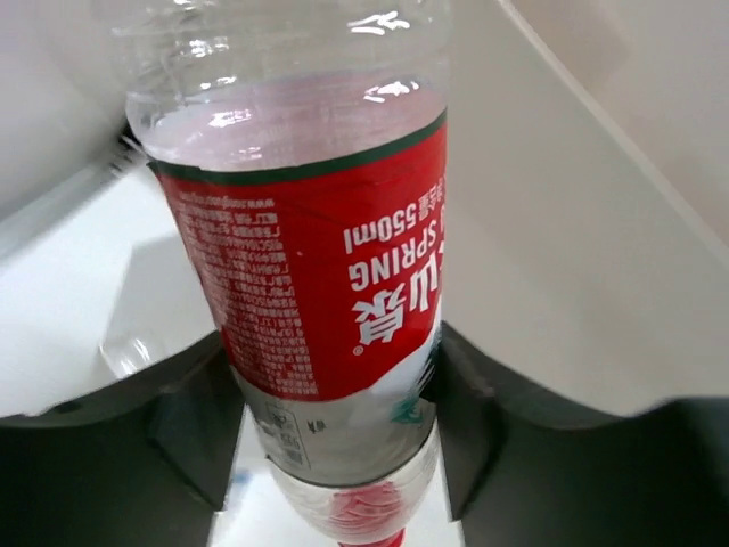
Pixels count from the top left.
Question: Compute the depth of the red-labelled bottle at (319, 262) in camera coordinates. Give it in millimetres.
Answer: Looks like 82 millimetres.

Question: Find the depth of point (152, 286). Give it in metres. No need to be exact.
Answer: Around 0.39 metres.

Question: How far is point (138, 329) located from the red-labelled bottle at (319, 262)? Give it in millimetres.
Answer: Approximately 384 millimetres.

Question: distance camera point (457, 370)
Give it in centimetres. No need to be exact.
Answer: Somewhere near 10 centimetres.

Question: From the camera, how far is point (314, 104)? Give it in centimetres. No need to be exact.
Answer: The depth is 8 centimetres.

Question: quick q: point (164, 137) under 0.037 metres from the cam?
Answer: No.

